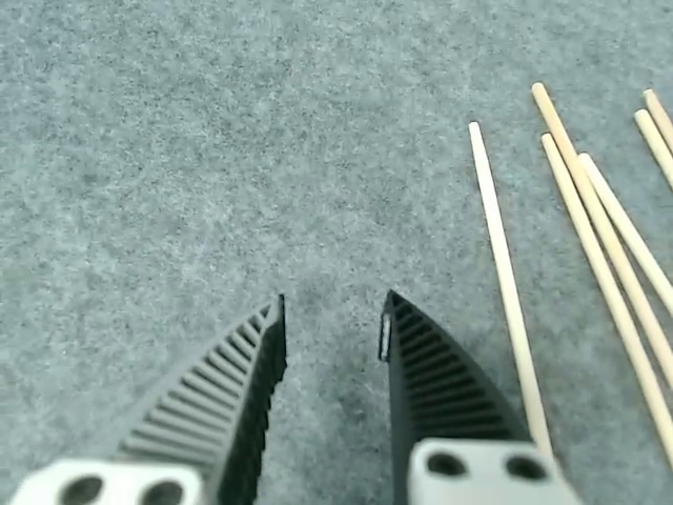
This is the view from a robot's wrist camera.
| greater camera distance (the point at 146,429, the point at 274,335) | The point at 274,335 |
| depth offset the point at 292,68 relative to the point at 119,285 | 50 mm |
| the point at 94,329 distance from viewpoint | 159 mm |
